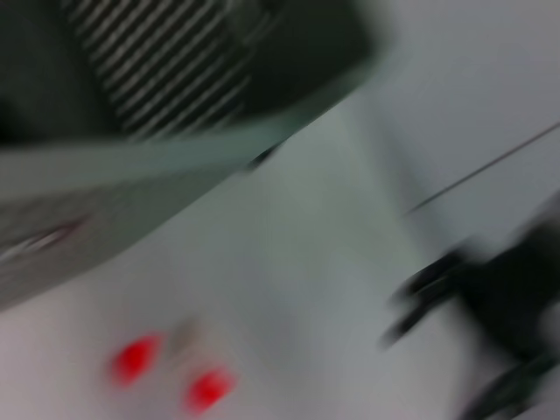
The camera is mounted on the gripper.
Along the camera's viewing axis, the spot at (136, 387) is 289 mm out.
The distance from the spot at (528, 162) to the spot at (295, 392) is 528 mm.
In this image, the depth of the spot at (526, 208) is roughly 761 mm.
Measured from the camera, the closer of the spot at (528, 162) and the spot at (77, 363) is the spot at (77, 363).
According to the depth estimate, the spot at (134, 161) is 133 mm from the camera.
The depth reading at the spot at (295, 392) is 384 mm.
